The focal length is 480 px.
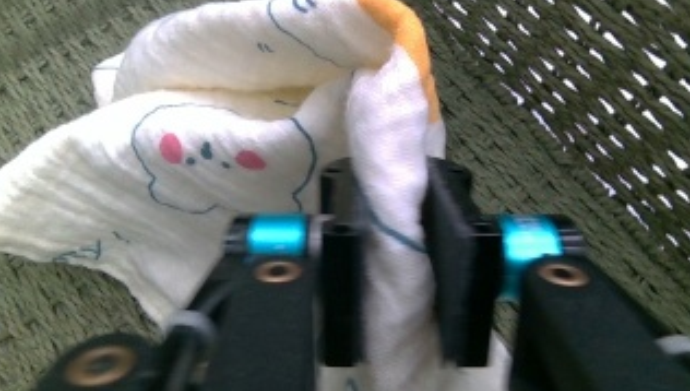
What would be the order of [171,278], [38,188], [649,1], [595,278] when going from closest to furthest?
[595,278] → [649,1] → [38,188] → [171,278]

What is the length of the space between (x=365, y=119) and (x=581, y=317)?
50mm

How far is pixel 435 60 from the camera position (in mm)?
206

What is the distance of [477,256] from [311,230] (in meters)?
0.028

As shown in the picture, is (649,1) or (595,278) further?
(649,1)

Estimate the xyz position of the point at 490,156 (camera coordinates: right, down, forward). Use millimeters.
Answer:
(59, -16, 193)

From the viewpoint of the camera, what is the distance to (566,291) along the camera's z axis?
67 mm

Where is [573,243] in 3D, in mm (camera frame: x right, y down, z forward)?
(38, 8, 78)

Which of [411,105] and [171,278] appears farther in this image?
[171,278]

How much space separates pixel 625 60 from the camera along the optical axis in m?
0.142

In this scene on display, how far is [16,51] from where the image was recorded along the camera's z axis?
0.209 metres

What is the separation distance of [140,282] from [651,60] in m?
0.182

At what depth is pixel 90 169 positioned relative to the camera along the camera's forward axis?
0.141 m

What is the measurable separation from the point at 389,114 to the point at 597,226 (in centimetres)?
13.3

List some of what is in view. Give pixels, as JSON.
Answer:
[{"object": "cloth", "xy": [210, 151]}]

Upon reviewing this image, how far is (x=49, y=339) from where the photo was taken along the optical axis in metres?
0.172

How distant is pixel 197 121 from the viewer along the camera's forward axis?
0.122 meters

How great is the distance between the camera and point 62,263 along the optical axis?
0.180 metres
